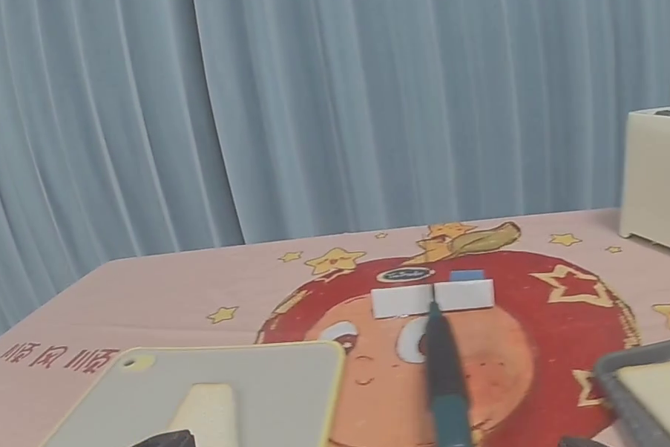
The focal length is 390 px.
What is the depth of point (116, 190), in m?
1.170
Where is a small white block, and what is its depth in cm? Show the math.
Pixel: (470, 292)
Edge pixels: (435, 297), (493, 292)
Size in pixels = √((493 - 435)² + (297 - 292)²) = 58 px
Real size ≈ 5.6 cm
Depth = focal length · real size / size in pixels = 390 · 5.6 / 58 = 37.7 cm
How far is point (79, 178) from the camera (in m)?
1.185
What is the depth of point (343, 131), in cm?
103.3
